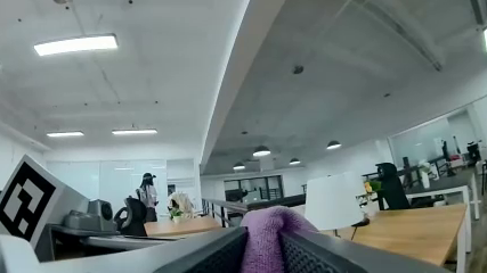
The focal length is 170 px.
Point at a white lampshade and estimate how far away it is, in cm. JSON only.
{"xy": [332, 207], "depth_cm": 52.5}
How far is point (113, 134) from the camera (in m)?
4.78
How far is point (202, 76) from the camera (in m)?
3.84
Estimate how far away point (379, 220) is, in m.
1.06
